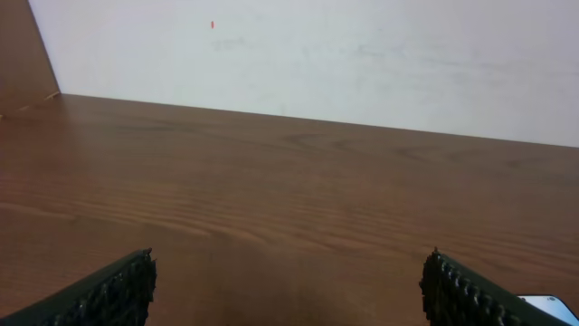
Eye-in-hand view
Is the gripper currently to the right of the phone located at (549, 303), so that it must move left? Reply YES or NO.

NO

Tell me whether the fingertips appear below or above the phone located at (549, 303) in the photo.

above

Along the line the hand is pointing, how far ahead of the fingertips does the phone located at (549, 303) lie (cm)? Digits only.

11.3

